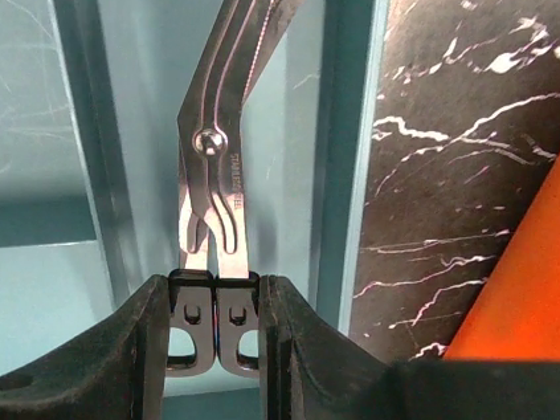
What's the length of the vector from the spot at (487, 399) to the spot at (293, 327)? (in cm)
6.7
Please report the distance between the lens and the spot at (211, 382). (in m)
0.224
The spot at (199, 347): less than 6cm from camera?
no
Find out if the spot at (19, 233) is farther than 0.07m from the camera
yes
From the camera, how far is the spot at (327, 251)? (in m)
0.185
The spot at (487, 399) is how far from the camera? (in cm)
3.3
